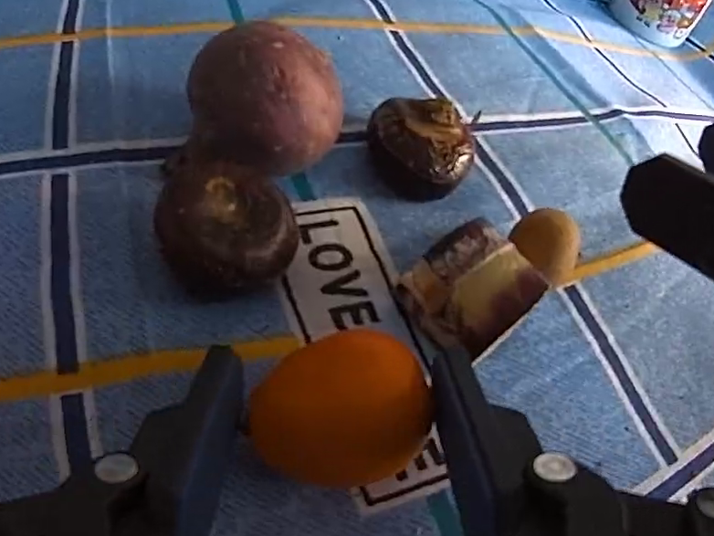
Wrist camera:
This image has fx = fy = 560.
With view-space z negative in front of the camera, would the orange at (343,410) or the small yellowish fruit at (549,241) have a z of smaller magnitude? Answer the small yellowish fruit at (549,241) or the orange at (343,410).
the orange
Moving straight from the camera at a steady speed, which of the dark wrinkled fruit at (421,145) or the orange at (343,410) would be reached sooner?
the orange
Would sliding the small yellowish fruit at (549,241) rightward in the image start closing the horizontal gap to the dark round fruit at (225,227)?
no
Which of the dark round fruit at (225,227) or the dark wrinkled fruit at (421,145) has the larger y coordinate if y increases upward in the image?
the dark wrinkled fruit
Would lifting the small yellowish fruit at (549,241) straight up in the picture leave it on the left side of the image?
no
